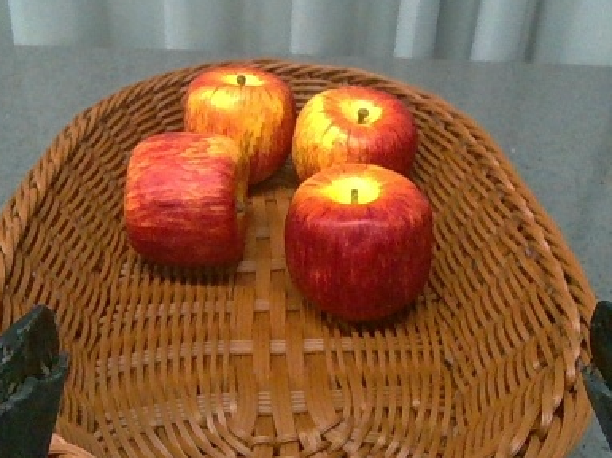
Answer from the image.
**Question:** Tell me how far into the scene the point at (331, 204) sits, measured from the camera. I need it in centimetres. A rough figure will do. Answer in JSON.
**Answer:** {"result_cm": 27}

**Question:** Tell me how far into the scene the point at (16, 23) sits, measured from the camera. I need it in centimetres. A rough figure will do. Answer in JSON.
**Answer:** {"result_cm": 64}

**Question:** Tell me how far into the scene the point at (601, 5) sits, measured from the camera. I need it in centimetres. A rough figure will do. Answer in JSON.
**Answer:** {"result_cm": 64}

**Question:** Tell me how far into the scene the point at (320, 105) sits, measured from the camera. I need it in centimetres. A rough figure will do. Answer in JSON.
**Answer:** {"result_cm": 35}

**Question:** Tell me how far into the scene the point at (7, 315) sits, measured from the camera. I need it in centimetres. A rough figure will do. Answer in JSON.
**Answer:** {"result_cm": 22}

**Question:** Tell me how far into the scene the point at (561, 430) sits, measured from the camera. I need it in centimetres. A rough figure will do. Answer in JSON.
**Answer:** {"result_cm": 19}

